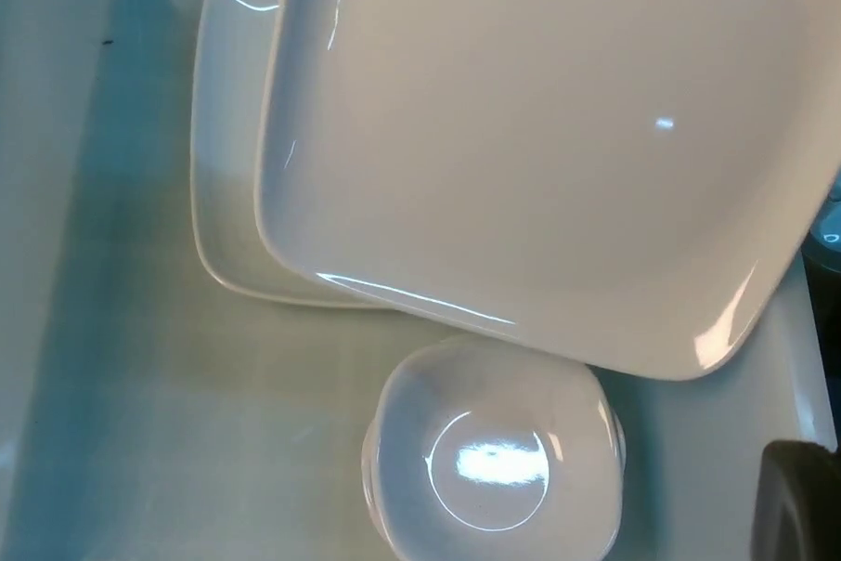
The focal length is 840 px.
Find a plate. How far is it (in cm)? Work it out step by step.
Position in the image: (562, 116)
Edges: (259, 162), (840, 162)
Size in the image = 840 - 259 = 581 px
Real size ~ 24.2 cm
Distance = focal length * real size / size in the image = 840 * 24.2 / 581 = 35.0 cm
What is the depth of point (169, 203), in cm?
49.6
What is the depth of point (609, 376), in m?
0.498
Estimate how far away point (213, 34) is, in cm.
49.7
